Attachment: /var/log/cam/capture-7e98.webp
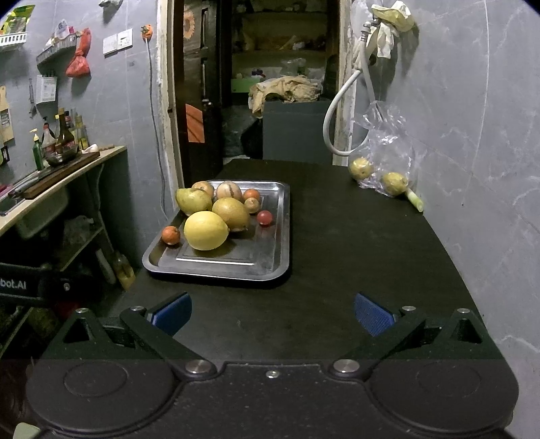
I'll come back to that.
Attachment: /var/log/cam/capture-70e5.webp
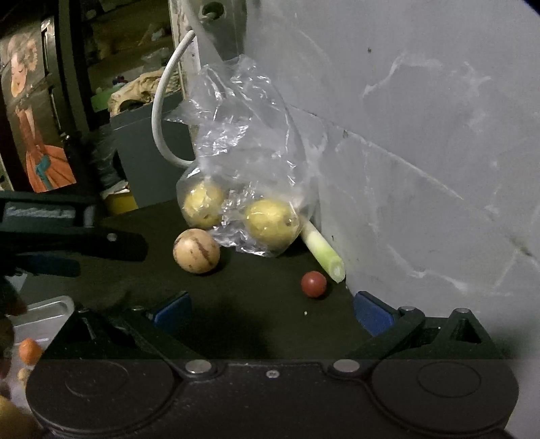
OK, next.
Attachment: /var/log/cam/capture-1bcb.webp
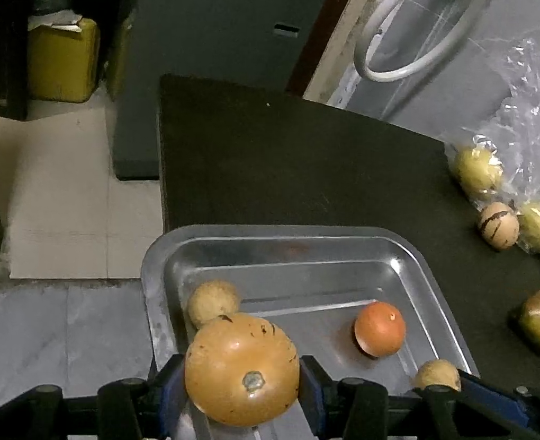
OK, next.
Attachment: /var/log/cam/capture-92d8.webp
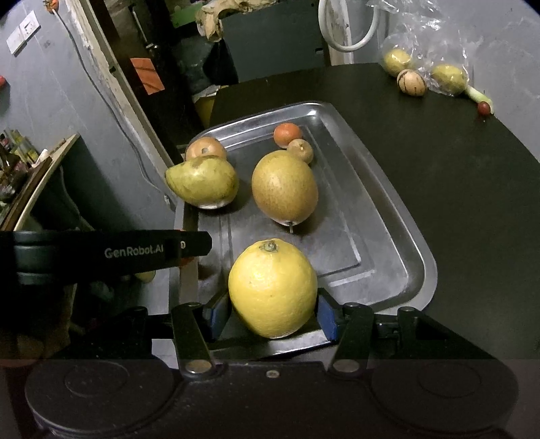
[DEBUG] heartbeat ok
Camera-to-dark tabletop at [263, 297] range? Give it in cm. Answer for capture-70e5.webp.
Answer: approx. 23.8 centimetres
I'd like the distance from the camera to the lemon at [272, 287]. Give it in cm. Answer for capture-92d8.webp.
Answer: approx. 11.5 centimetres
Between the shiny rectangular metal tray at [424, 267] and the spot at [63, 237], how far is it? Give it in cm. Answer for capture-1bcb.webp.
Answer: approx. 103.9 centimetres
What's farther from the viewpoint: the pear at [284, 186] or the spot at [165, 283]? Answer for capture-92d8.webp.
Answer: the spot at [165, 283]
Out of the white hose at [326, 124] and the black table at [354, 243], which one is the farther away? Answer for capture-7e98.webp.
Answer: the white hose
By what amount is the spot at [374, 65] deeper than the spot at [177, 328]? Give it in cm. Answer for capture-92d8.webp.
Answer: approx. 33.6 centimetres
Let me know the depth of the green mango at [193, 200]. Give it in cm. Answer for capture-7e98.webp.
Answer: approx. 41.2 centimetres
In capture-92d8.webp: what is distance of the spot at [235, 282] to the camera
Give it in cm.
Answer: approx. 12.4 centimetres
